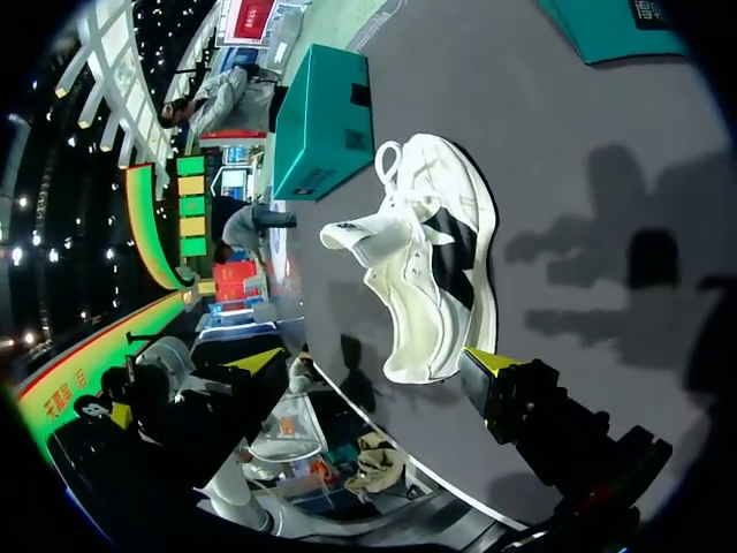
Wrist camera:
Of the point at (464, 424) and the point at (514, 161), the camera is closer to the point at (514, 161).
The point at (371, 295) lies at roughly 50 centimeters from the camera.
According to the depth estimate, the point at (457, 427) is 30 centimeters from the camera.
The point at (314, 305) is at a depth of 86 centimeters.
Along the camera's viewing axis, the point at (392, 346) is 44 centimeters out.
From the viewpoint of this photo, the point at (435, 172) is 24 centimeters away.
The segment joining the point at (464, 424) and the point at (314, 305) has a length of 67 centimeters.
